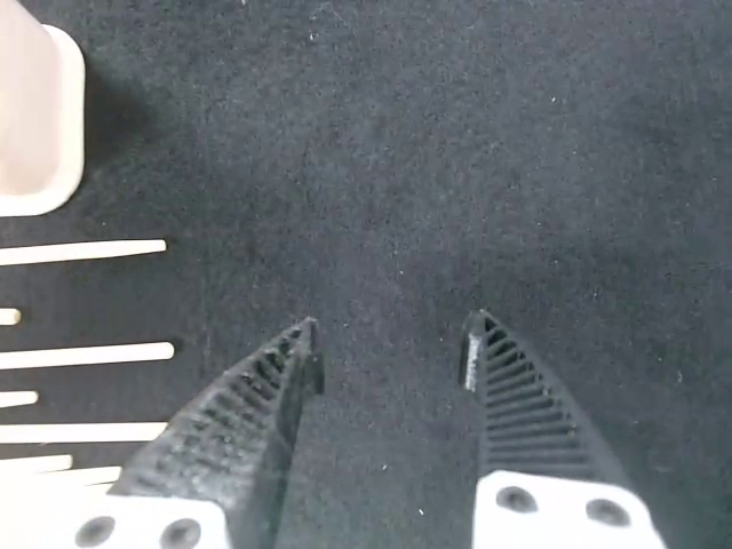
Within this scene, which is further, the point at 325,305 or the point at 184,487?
the point at 325,305

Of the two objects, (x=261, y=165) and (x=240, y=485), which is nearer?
(x=240, y=485)

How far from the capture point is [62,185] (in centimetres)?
18.5

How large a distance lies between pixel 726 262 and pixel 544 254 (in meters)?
0.062

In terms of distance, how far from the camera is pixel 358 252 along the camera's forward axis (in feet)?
0.603

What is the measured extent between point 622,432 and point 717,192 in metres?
0.091

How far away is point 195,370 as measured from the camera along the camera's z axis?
18.0 cm

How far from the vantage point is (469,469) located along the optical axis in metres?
0.175

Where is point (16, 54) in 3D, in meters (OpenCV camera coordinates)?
(-0.103, -0.064, 0.156)

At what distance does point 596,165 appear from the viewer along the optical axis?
0.186 m

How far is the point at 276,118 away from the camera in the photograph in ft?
0.625

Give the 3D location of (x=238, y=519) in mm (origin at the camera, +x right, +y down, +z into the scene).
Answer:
(-18, 38, 78)

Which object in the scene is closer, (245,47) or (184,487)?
(184,487)

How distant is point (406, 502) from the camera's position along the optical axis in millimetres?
173

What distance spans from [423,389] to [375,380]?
17mm

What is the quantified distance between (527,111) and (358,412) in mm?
123

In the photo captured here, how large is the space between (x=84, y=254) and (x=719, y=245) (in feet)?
0.732

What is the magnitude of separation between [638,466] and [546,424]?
0.347 ft

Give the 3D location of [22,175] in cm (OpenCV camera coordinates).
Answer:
(-11.0, -3.0, 17.0)

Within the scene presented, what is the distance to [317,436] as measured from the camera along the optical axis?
6.95 inches

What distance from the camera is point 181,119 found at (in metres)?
0.191
